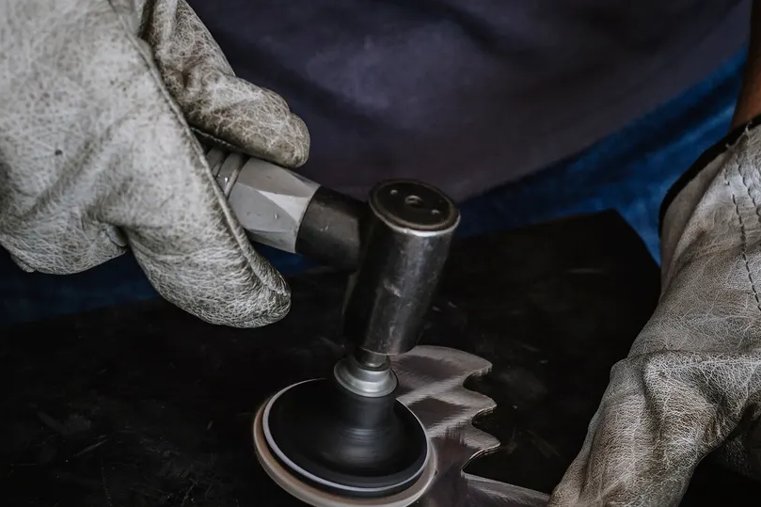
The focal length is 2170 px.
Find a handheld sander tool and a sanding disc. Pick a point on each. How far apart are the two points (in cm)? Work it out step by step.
Handheld sander tool: pixel (376, 325), depth: about 81.5 cm
Sanding disc: pixel (329, 493), depth: about 84.3 cm
Gap in the image plane: about 6.8 cm
Depth gap = 84.3 - 81.5 = 2.8 cm
Distance = sqrt(gap in the image plane^2 + depth gap^2) = sqrt(6.8^2 + 2.8^2) = 7.4 cm
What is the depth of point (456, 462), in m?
0.889
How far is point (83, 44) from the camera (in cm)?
81.0
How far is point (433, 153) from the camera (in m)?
1.104
